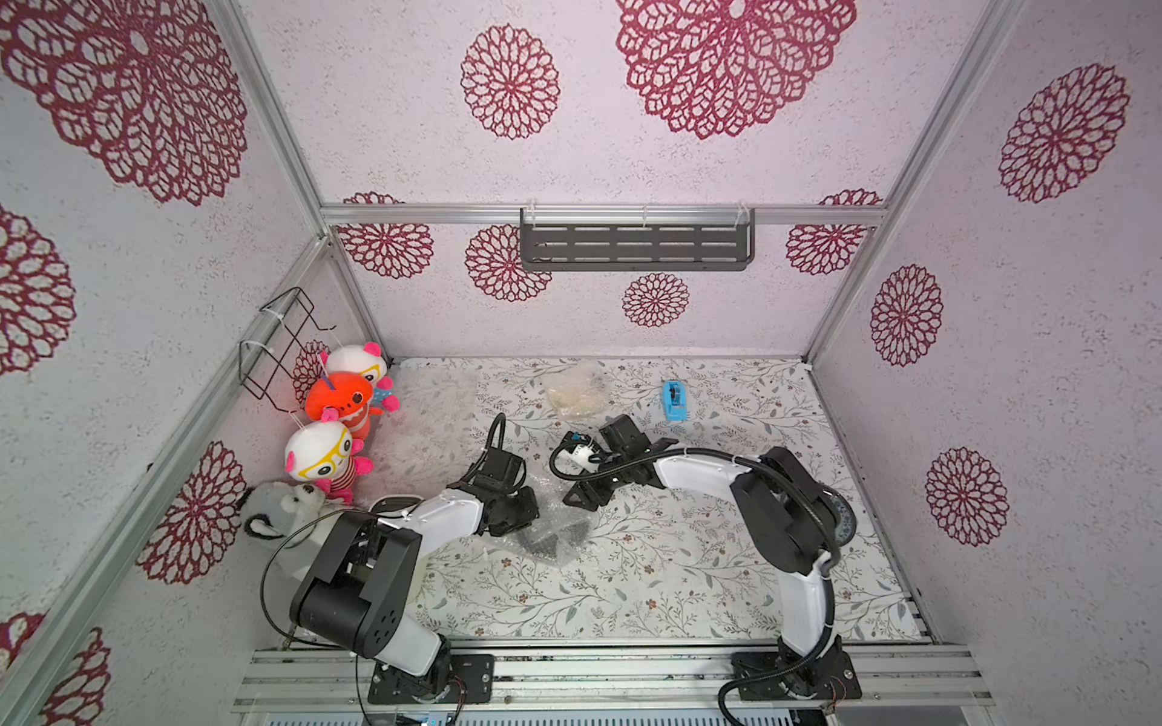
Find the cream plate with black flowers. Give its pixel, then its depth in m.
(575, 389), 1.117 m
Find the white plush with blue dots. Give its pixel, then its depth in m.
(367, 360), 0.959 m
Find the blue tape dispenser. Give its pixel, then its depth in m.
(675, 394), 1.107 m
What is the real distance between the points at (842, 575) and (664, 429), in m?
0.46
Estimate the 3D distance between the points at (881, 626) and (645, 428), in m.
0.59
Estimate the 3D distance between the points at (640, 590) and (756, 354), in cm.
76.4
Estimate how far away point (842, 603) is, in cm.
83.3
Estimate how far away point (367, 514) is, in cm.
48.6
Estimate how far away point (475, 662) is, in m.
0.77
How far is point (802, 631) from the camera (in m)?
0.62
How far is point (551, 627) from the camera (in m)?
0.81
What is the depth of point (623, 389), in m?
1.18
